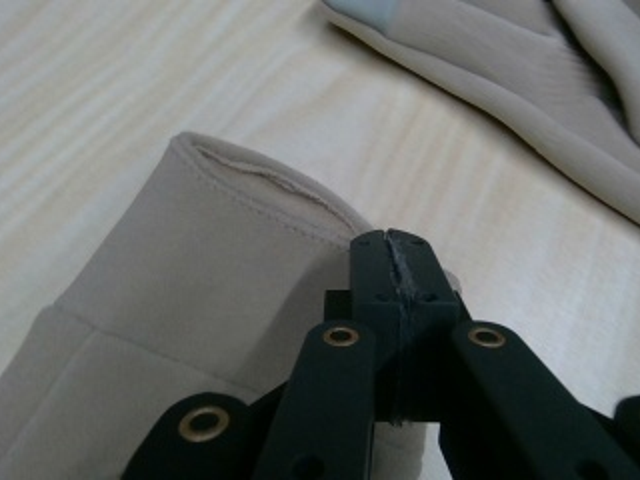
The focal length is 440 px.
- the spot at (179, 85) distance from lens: 14.1 centimetres
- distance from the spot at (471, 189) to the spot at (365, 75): 5.4 centimetres
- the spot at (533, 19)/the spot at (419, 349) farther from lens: the spot at (533, 19)
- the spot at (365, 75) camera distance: 14.9 centimetres
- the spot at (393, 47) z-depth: 14.3 centimetres
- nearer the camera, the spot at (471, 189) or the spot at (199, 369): the spot at (199, 369)
